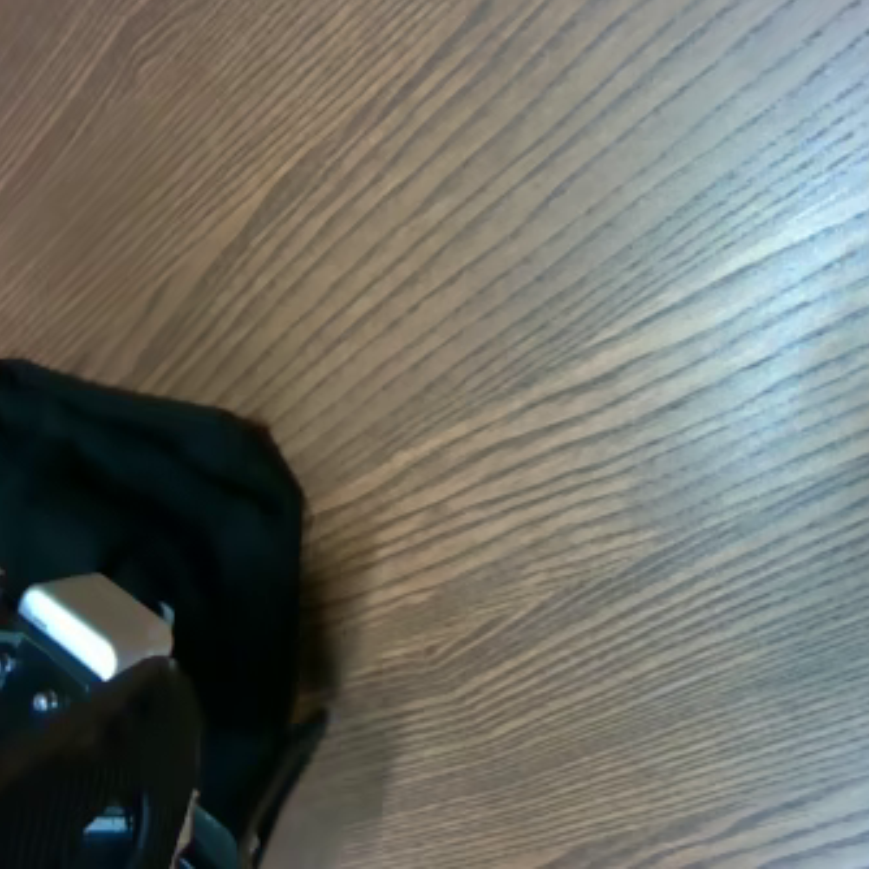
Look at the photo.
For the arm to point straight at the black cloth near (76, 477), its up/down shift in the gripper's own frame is 120 millimeters down.
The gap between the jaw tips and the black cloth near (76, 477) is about 354 millimeters.
